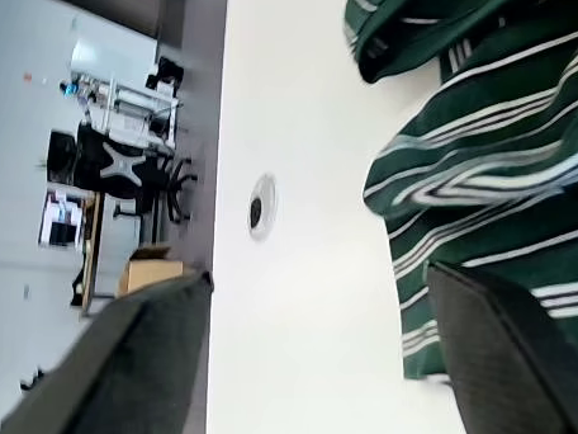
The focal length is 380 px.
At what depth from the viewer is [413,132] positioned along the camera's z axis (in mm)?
185

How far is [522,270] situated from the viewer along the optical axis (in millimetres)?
130

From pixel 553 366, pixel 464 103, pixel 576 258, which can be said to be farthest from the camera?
pixel 464 103

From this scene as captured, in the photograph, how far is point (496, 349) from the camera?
64mm

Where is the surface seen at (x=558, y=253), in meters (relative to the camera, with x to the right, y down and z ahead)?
(0.086, 0.012, 0.122)

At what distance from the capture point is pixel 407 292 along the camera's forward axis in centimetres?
18.9

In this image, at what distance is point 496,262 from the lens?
139 millimetres

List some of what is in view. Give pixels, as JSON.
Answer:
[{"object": "striped cloth", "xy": [529, 164]}]

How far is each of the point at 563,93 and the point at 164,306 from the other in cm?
14.2

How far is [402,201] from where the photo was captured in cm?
17.0

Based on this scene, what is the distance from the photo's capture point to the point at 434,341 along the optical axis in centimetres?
16.8

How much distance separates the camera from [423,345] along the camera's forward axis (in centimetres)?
17.4

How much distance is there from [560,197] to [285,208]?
0.24 meters

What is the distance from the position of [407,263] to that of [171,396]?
5.61 inches

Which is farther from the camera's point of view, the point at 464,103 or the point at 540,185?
the point at 464,103

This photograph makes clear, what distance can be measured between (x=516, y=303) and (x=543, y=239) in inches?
2.92

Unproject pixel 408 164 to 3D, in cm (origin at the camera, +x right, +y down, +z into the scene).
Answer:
(5.4, -2.3, 17.8)
